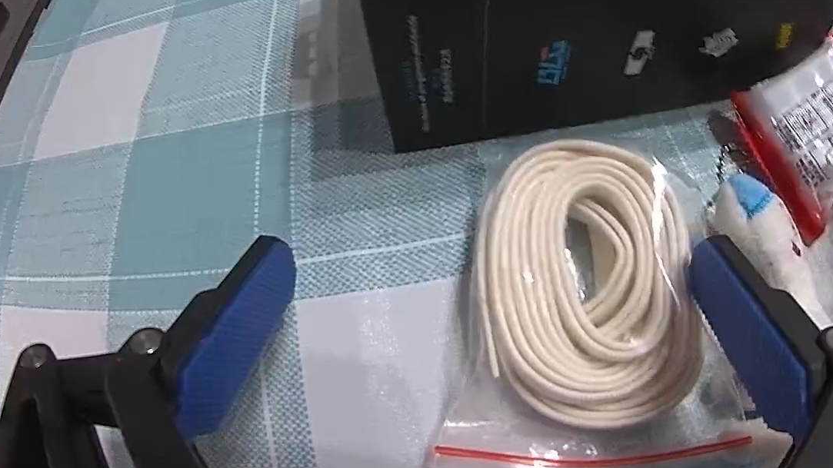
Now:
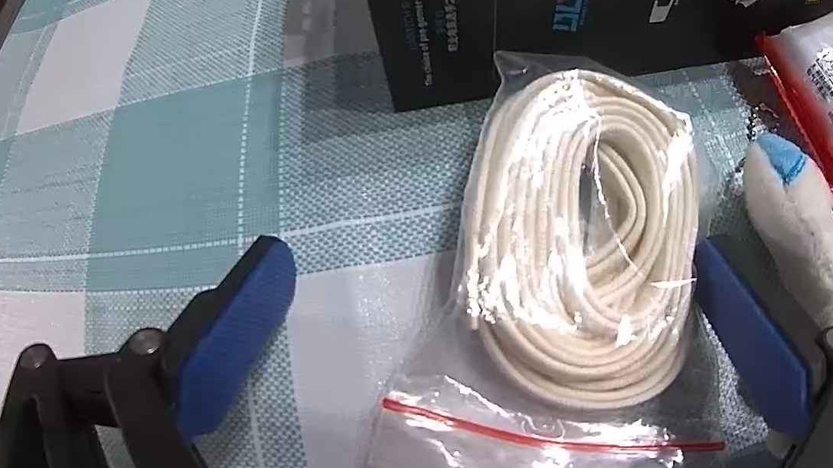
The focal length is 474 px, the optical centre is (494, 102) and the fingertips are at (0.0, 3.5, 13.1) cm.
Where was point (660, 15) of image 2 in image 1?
[634, 68]
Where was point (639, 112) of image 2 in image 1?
[622, 171]
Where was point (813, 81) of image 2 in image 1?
[780, 135]
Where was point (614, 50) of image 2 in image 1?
[593, 99]
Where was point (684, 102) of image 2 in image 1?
[659, 144]
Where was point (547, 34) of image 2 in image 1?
[532, 87]
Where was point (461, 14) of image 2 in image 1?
[456, 72]
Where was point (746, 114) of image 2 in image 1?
[716, 154]
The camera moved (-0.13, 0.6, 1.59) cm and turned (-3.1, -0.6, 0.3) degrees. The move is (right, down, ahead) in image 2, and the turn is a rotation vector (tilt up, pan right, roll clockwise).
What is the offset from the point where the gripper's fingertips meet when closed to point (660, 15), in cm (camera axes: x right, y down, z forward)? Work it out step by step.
Same point in image 1: (634, 68)
Lens distortion: too large to triangulate
Estimated depth ≈ 12.9 cm
Right of the camera ≈ 4.8 cm
Down from the camera ≈ -2.5 cm
Offset = (right, down, depth) - fingertips = (4.8, -2.5, 12.9) - (0.0, 3.5, 13.1) = (4.8, -6.0, -0.2) cm
Between the fingers? no
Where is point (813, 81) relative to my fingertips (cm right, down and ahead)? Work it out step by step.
Same point in image 1: (780, 135)
Lens distortion: too large to triangulate
Estimated depth ≈ 12.7 cm
Right of the camera ≈ 10.3 cm
Down from the camera ≈ -0.7 cm
Offset = (right, down, depth) - fingertips = (10.3, -0.7, 12.7) - (0.0, 3.5, 13.1) = (10.3, -4.2, -0.4) cm
Between the fingers? no
